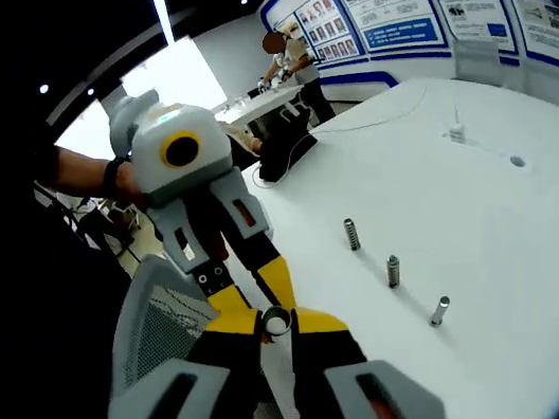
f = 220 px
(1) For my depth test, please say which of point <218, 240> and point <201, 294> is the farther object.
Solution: Point <201, 294>.
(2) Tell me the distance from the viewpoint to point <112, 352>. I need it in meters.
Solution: About 0.157 meters.
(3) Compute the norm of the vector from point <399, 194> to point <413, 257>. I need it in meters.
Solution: About 0.142 meters.
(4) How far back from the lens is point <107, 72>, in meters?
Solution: About 2.769 meters.
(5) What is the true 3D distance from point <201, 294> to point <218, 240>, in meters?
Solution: About 0.194 meters.
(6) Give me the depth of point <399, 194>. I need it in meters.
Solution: About 0.365 meters.
